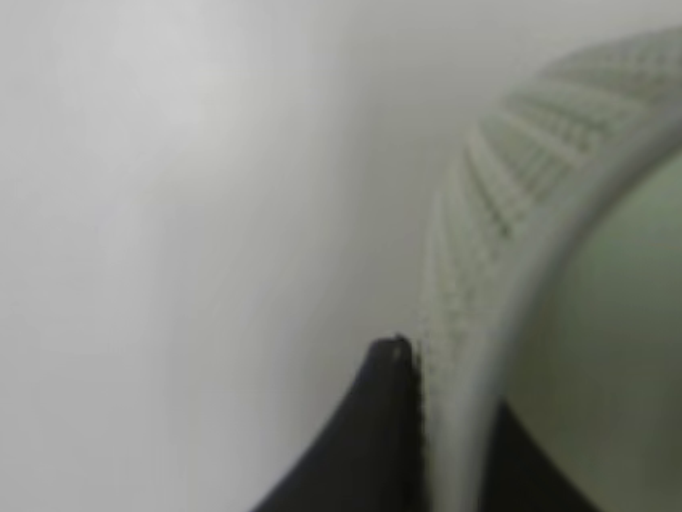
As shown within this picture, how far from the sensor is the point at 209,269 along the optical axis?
0.251 meters

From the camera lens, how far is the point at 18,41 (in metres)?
0.228

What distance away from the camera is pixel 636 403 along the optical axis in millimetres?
182

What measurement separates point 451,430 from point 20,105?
18.6 cm

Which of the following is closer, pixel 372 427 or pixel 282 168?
pixel 372 427

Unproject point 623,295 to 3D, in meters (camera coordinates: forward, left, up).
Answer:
(0.178, -0.064, -0.009)

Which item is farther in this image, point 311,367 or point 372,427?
point 311,367

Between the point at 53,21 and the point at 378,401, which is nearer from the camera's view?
the point at 378,401

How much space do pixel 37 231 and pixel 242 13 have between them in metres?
0.088

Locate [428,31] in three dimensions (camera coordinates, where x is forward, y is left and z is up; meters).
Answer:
(0.236, -0.027, 0.068)

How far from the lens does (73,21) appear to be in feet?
0.747

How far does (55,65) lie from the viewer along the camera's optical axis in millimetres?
231

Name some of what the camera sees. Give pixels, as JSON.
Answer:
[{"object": "basket", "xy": [565, 150]}]

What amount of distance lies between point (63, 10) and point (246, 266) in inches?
3.58

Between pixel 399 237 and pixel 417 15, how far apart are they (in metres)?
0.070

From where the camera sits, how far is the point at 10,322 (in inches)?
9.83

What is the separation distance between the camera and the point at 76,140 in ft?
0.777

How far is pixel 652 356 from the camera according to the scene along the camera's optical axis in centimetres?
18.0
